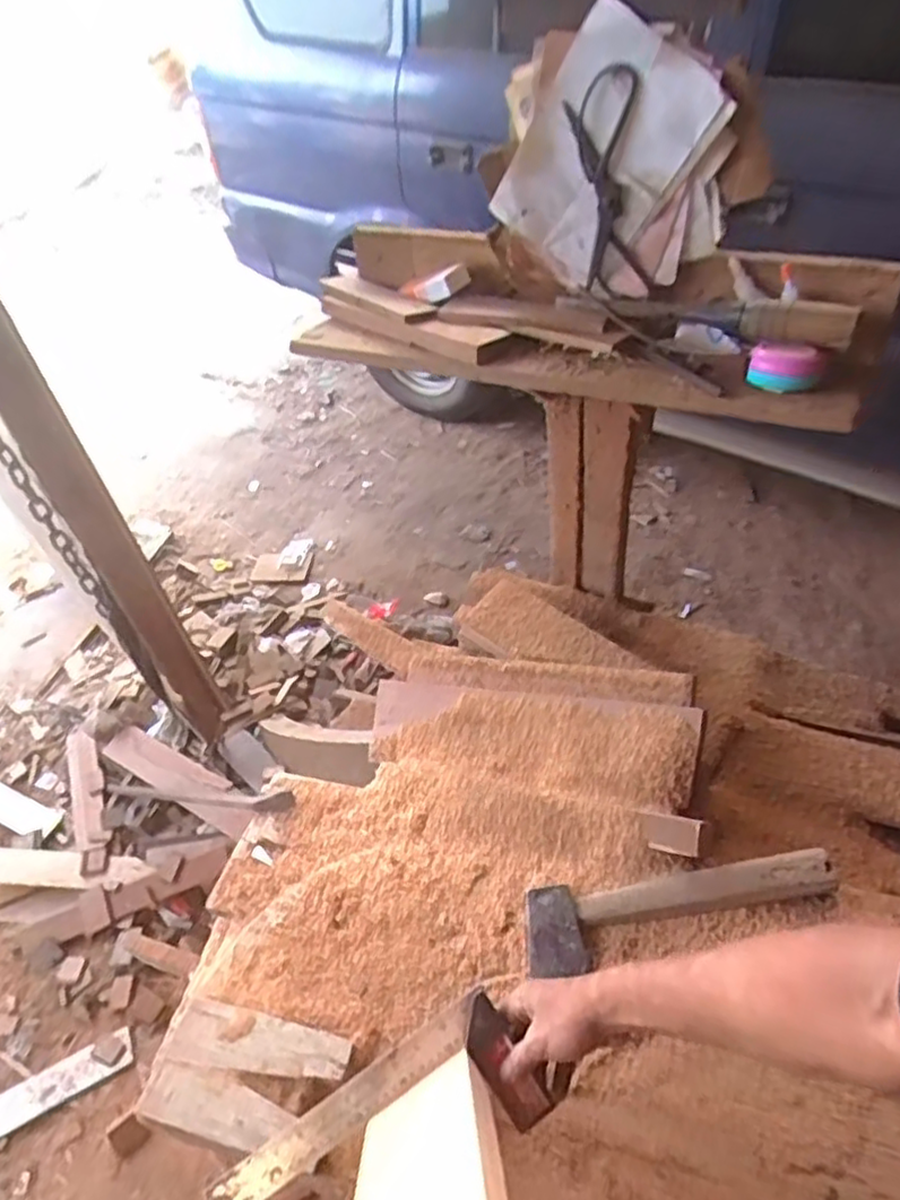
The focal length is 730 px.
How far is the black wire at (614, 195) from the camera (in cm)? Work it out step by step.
Opposite edges: (601, 69), (618, 299)
Real size parallel to the image plane ≈ 22.8 cm
Apparent size = √((618 - 601)² + (299 - 69)²) = 231 px
Depth = focal length · real size / apparent size = 730 · 22.8 / 231 = 72.1 cm
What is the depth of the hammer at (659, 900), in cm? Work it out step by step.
Opposite edges: (525, 933), (835, 888)
Real size parallel to the image plane ≈ 34.9 cm
Apparent size = √((835 - 525)² + (933 - 888)²) = 313 px
Depth = focal length · real size / apparent size = 730 · 34.9 / 313 = 81.4 cm
